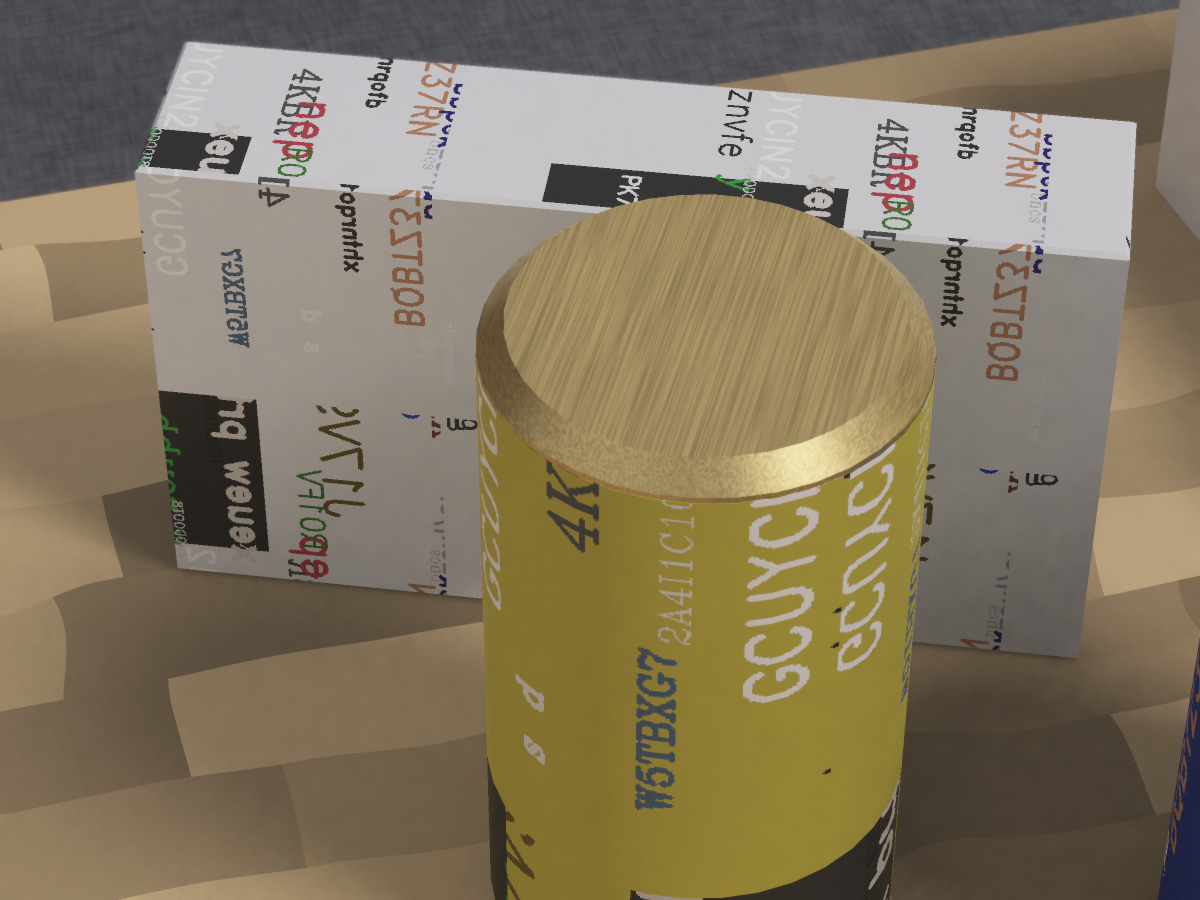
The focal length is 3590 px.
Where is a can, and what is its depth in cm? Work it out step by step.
Position in the image: (699, 554)
Edges: (481, 547), (919, 547)
Size in the image = 919 - 481 = 438 px
Actual size ≈ 6.4 cm
Depth = focal length × actual size / size in the image = 3590 × 6.4 / 438 = 52.5 cm
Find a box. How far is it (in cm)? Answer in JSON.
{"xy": [447, 175], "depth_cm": 58.5}
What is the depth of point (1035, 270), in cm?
57.4
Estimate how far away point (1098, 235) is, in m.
0.574
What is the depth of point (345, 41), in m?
2.099
